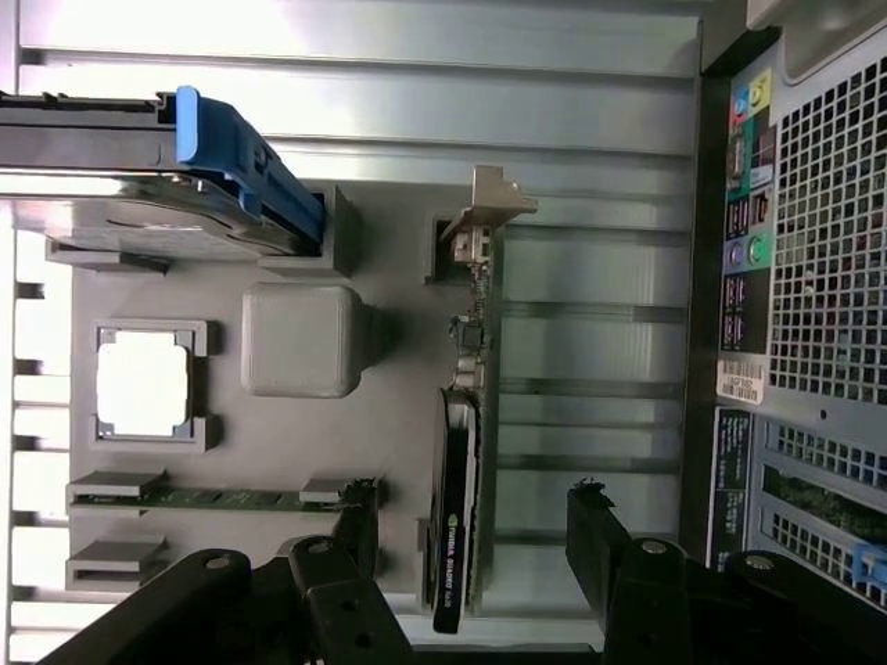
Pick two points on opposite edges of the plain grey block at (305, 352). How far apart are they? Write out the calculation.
Physical size: about 2.9 cm
Opposite edges: (305, 283), (305, 398)
Size in pixels = 398 - 283 = 115 px
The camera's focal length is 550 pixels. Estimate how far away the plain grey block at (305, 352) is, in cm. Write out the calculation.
Depth = focal length * physical size / size in pixels = 550 * 2.9 / 115 = 13.9 cm
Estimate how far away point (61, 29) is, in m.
0.279
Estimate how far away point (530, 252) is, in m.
0.281
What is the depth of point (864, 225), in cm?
18.1
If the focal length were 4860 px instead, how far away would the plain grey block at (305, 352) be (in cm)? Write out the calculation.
Depth = focal length * physical size / size in pixels = 4860 * 2.9 / 115 = 122.6 cm
